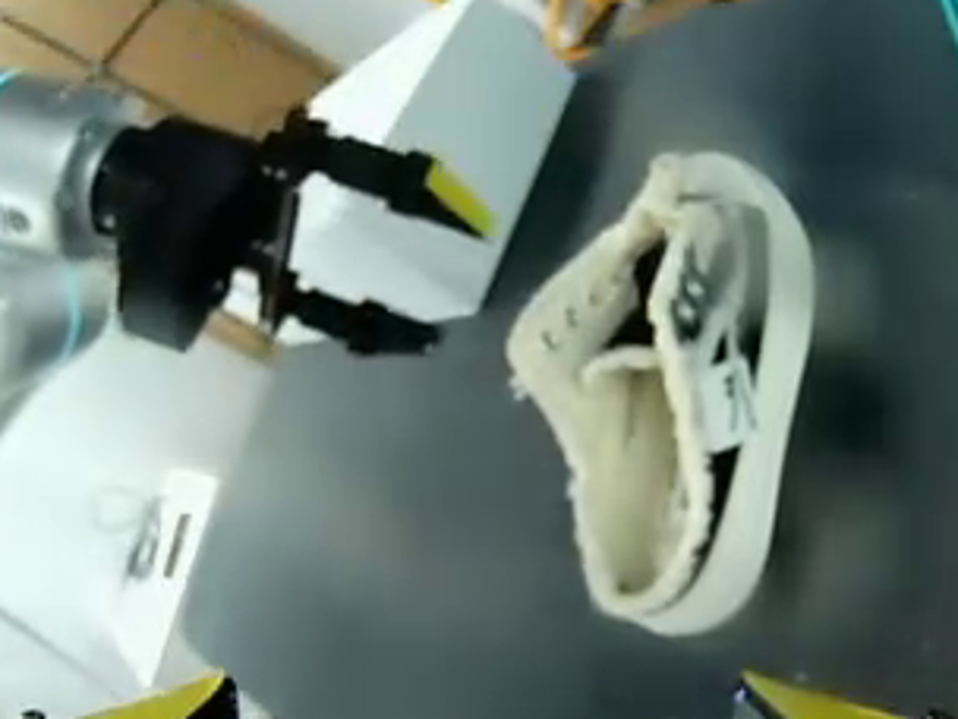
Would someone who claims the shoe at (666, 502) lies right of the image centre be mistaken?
no
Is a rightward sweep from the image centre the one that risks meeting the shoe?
yes
